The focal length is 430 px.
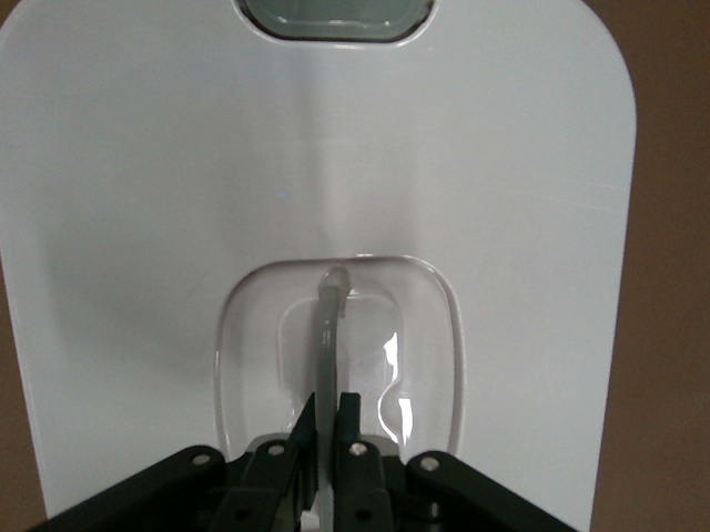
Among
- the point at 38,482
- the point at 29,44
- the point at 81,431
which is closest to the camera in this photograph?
the point at 29,44

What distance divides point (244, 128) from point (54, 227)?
0.382 ft

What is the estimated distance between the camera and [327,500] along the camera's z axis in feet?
0.48

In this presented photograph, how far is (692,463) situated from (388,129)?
1.423 feet

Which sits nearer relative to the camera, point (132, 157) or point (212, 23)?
point (212, 23)

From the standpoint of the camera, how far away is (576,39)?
0.23 meters

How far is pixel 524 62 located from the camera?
23.0 cm

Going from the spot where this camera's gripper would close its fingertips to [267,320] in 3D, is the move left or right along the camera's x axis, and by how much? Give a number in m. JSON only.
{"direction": "left", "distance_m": 0.042}

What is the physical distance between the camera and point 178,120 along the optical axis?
230 mm

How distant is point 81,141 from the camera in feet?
0.74

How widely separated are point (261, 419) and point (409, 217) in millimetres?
146

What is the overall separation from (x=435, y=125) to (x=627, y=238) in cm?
21.8

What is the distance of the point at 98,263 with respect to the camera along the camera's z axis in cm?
23.9

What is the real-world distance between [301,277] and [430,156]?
0.324ft

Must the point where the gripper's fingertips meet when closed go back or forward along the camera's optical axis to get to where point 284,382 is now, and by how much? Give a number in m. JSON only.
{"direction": "forward", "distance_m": 0.085}

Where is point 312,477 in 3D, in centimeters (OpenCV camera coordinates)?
(-1.4, 6.3, 13.1)

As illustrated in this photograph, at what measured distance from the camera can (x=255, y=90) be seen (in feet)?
0.72

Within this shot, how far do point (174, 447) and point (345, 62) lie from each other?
0.773 ft

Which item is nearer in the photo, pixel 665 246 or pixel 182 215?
pixel 182 215

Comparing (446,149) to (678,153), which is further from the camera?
(678,153)

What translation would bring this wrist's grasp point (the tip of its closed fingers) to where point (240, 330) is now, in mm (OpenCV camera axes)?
(-59, -27, 87)

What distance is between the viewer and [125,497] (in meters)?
0.10

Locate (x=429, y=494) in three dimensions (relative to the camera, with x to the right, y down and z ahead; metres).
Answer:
(0.017, 0.055, 0.105)

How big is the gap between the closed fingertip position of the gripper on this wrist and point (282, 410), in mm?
96

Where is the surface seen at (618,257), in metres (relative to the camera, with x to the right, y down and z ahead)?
(0.169, -0.009, 0.278)

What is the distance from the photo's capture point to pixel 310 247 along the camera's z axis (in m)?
0.24

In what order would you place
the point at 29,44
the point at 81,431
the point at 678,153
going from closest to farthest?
the point at 29,44 < the point at 81,431 < the point at 678,153
